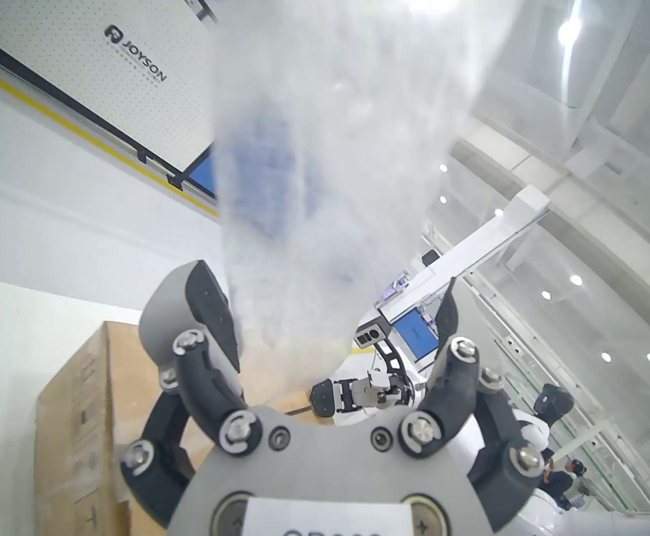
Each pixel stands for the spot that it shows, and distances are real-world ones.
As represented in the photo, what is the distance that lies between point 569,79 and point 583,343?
20.210 ft

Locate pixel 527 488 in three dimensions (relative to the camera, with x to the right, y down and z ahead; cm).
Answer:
(4.9, 5.6, 5.4)

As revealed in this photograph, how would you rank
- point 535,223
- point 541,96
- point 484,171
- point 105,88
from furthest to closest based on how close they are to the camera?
1. point 484,171
2. point 535,223
3. point 541,96
4. point 105,88

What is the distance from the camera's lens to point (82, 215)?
113.8cm

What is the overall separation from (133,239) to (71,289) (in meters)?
0.510

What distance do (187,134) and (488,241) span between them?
6.726m

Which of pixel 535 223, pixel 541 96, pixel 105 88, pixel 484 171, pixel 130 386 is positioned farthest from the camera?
pixel 484 171

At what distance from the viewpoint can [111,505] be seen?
143 millimetres

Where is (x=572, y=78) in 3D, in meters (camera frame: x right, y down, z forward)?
(4.412, -3.491, 3.870)

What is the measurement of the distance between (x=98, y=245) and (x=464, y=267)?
713.7cm

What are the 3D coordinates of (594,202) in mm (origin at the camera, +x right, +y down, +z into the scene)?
(5640, -1410, 4738)

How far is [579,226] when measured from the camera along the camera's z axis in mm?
4859

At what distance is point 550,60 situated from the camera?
3.971m

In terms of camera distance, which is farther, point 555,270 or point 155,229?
point 555,270

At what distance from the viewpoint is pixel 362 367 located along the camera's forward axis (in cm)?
315.7

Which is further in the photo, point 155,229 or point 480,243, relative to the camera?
point 480,243

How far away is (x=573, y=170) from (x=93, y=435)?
764.4 cm

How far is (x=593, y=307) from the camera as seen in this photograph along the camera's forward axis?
5.306m

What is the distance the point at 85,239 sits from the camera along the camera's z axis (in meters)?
1.082

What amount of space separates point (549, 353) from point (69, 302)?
29.731ft

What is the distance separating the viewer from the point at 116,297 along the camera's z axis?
104.8 cm

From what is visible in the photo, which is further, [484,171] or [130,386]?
[484,171]

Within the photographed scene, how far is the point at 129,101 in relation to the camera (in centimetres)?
152.7
